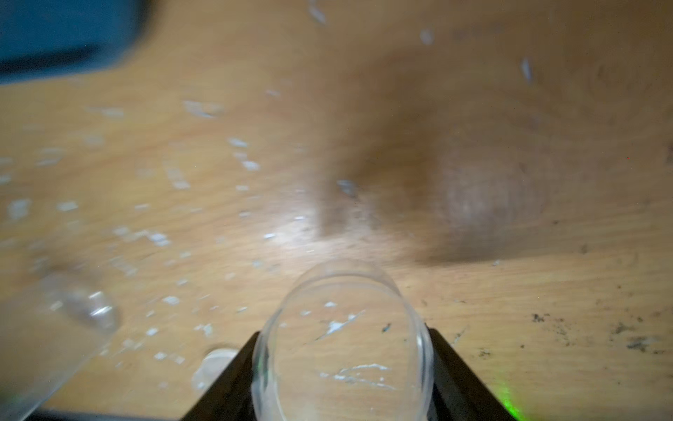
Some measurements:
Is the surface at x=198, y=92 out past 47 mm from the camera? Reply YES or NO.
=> YES
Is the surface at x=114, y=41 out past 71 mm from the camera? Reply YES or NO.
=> YES
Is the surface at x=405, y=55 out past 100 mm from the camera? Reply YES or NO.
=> NO
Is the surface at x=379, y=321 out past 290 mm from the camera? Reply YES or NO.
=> NO
